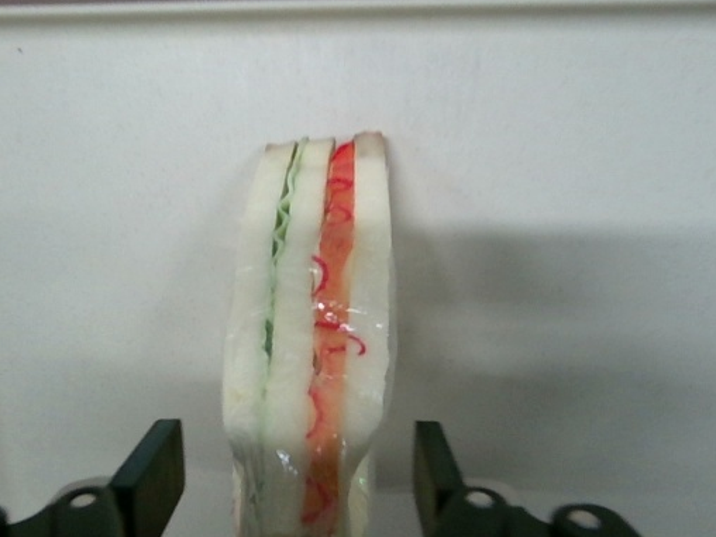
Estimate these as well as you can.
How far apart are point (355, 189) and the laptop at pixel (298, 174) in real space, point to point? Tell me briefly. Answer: I can't answer that: there isn't a laptop in the photo.
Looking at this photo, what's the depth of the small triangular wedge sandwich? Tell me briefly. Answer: 14.5cm or so.
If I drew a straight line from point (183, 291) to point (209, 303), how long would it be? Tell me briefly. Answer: Just about 1.2cm.
